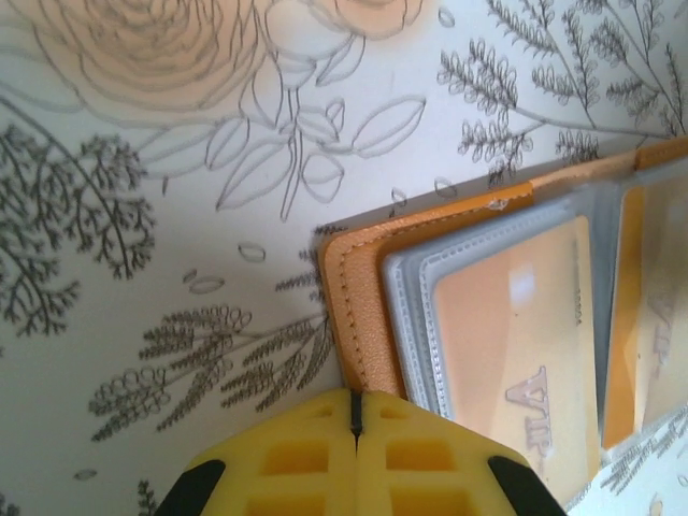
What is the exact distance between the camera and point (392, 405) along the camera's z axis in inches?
3.19

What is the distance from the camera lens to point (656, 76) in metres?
0.129

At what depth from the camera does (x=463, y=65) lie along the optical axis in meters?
0.095

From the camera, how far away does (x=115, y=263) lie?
0.230 ft

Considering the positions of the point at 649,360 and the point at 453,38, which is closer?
the point at 453,38

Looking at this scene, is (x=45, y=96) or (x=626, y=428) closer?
(x=45, y=96)

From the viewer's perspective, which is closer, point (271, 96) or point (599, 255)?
point (271, 96)

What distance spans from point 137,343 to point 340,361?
0.042 metres

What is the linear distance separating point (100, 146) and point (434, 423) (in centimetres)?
7.3

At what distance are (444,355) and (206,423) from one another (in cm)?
5.2

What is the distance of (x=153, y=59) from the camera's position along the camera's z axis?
2.65 inches

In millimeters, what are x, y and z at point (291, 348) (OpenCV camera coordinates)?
(-12, 19, 88)

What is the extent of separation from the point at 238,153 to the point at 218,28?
0.021 metres

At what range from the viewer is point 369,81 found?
0.280 ft

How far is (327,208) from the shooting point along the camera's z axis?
0.282 ft

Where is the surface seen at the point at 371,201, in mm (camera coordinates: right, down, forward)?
(5, -12, 90)

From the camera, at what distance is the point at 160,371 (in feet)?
0.251

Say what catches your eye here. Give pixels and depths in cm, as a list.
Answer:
- orange stitched cover [364, 312]: 9.1 cm
